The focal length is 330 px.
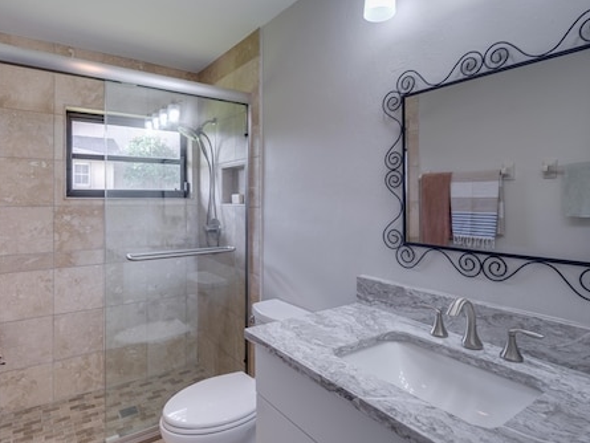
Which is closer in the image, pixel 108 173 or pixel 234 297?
pixel 108 173

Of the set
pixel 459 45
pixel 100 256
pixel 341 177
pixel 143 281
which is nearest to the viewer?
pixel 459 45

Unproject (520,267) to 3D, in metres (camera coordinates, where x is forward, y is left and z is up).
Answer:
(1.08, -0.64, -0.13)

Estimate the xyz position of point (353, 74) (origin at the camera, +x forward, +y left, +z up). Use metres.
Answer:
(1.50, -0.25, 0.65)

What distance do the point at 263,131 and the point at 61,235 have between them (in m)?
1.57

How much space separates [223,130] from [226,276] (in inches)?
37.9

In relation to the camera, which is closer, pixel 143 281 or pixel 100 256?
pixel 143 281

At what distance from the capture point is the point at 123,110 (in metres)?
1.71

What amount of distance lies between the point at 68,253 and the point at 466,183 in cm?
238

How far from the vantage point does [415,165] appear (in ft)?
4.29

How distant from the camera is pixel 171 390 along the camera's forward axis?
6.55 ft

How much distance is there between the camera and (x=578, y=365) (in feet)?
3.15

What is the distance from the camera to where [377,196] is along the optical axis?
1.44 meters

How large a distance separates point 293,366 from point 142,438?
1512mm

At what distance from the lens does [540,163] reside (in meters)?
1.03

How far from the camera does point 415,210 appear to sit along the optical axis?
1310mm

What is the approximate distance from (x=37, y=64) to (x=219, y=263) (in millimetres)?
1452

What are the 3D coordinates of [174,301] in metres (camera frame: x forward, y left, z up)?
(2.04, 0.77, -0.50)

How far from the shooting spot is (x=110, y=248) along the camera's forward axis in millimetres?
1802

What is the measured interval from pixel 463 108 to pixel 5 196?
2.54 m

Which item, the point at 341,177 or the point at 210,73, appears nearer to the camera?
the point at 341,177

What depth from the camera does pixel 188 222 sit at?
2.01 m

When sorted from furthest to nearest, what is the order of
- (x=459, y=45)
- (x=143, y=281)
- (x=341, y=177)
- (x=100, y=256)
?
(x=100, y=256), (x=143, y=281), (x=341, y=177), (x=459, y=45)
